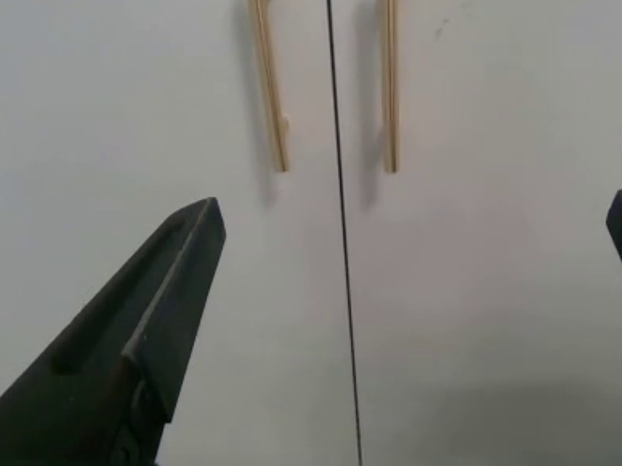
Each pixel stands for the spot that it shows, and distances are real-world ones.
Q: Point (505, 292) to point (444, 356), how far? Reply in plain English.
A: They're about 9.5 cm apart.
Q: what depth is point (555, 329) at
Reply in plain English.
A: It's roughly 45.6 cm from the lens.
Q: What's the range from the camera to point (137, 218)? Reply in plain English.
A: It's 42.5 cm away.
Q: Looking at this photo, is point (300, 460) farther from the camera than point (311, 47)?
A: yes
